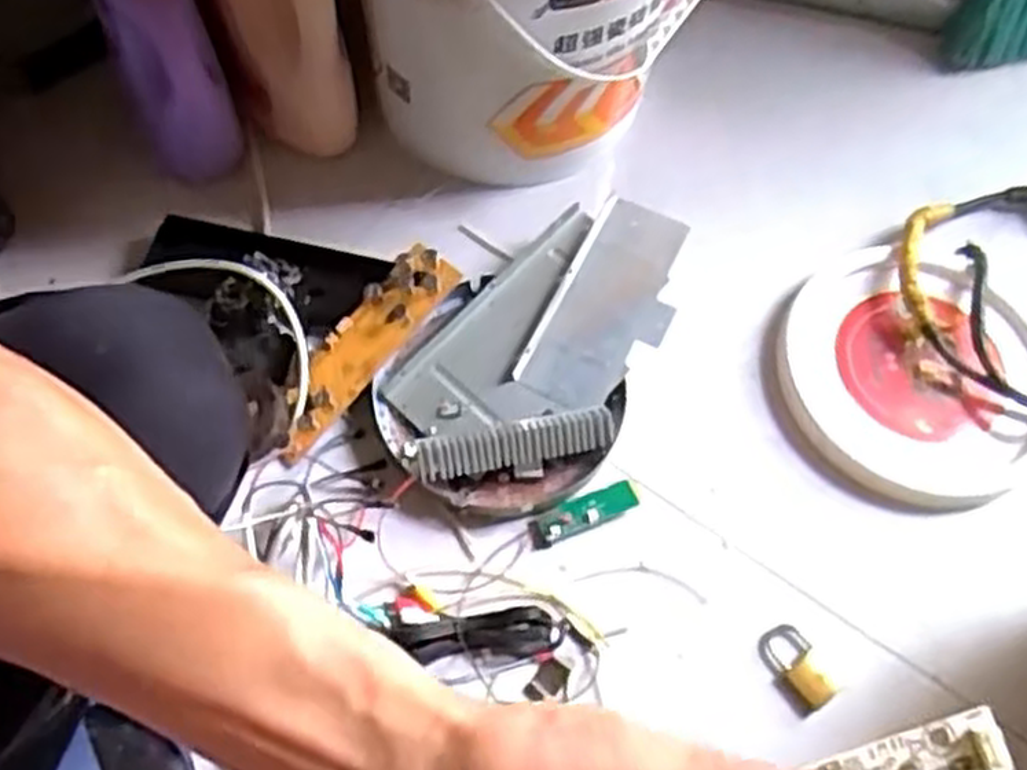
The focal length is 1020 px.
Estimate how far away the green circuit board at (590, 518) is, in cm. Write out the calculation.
Endpoints: (529, 535), (638, 490)
Real span: about 9.1 cm
Span in the image = sqrt((638 - 529)^2 + (535 - 490)^2) = 118 px
Distance = focal length * real span / span in the image = 1020 * 9.1 / 118 = 78.7 cm
